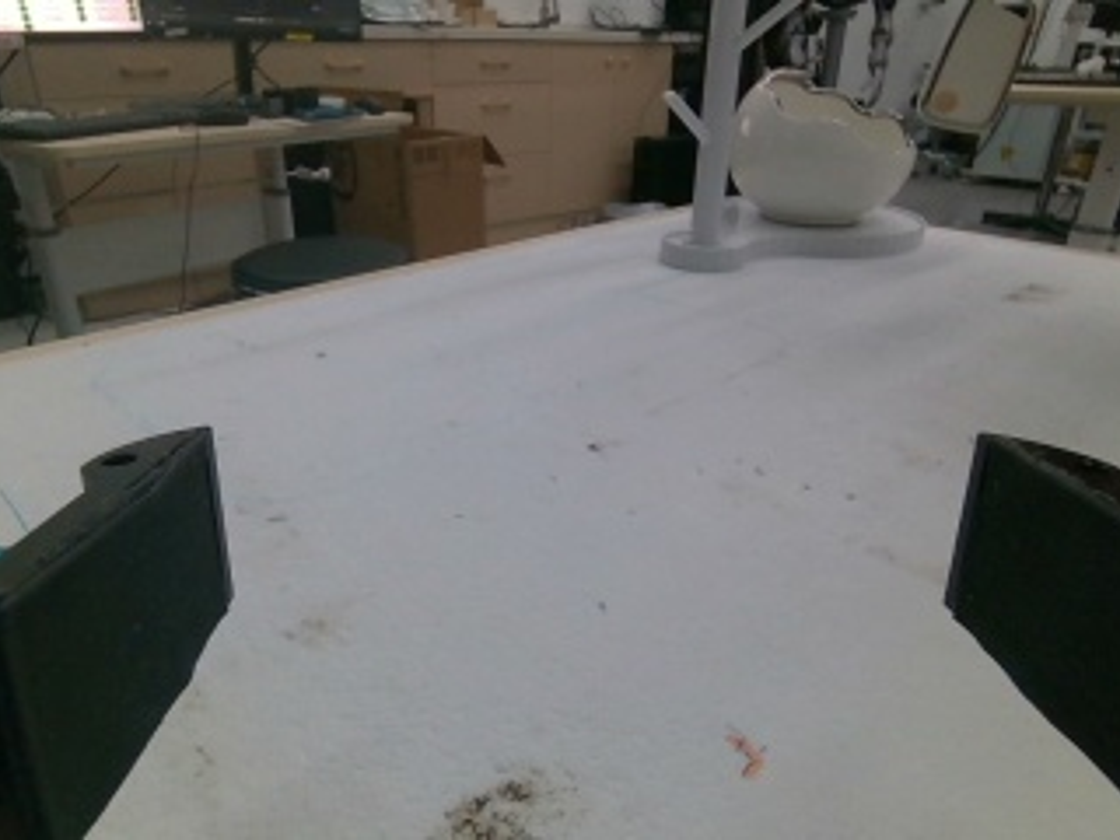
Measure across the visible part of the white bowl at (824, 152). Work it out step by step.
Real size ≈ 10.9 cm
Edge pixels: (786, 223), (843, 99)
Size in pixels = sqrt((843 - 786)^2 + (223 - 99)^2) = 136 px
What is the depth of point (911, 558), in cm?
22.3
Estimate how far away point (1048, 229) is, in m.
2.98
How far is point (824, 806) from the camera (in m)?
0.15
